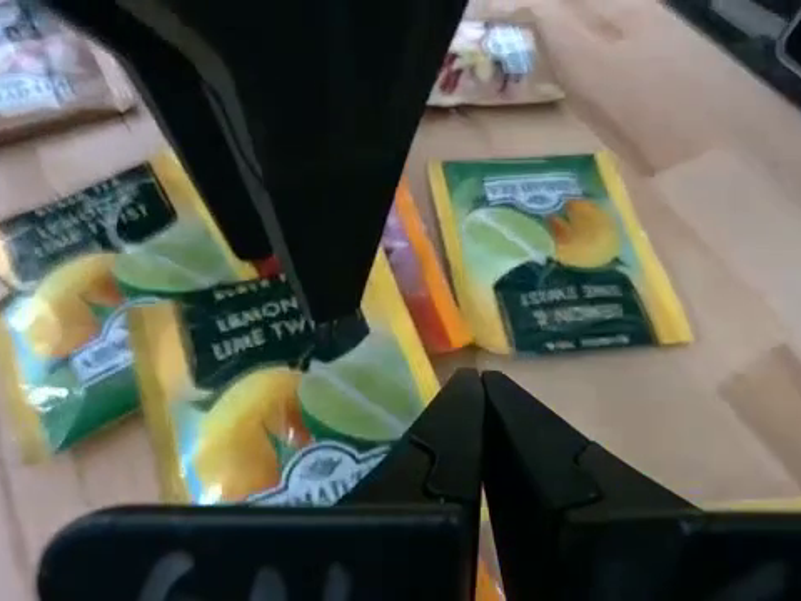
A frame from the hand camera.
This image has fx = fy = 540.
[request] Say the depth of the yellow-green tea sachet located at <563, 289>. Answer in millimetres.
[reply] 156 mm
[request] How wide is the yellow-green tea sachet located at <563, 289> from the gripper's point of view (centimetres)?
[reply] 6.5 cm
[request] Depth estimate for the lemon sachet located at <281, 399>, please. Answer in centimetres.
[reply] 12.4 cm
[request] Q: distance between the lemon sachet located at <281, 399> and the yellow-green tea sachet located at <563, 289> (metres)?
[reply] 0.083 m
